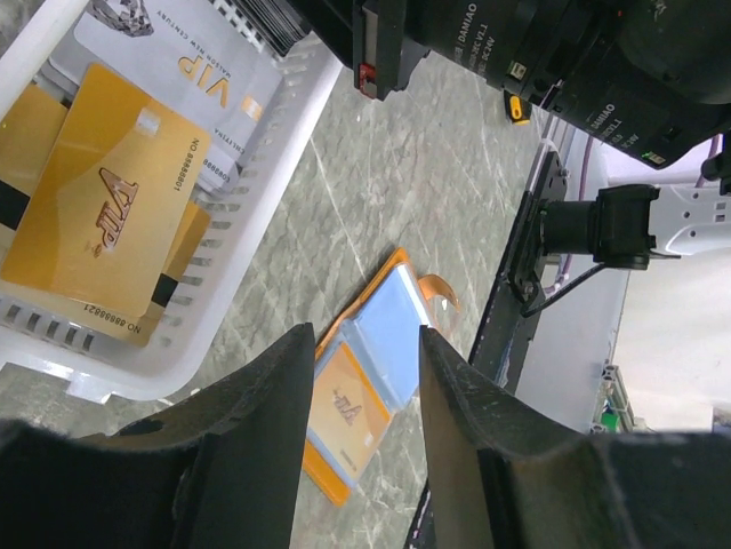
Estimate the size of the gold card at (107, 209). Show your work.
Physical span ≈ 8.5 cm
Endpoints: (69, 297), (155, 101)
Span in the image = √((155 − 69)² + (297 − 101)²) = 214 px
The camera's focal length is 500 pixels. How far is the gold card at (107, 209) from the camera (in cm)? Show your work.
Distance = focal length × physical span ÷ span in the image = 500 × 8.5 ÷ 214 = 19.9 cm
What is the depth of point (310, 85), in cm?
24.2
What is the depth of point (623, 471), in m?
0.03
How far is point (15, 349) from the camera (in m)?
0.16
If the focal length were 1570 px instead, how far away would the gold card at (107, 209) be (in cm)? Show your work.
Distance = focal length × physical span ÷ span in the image = 1570 × 8.5 ÷ 214 = 62.4 cm
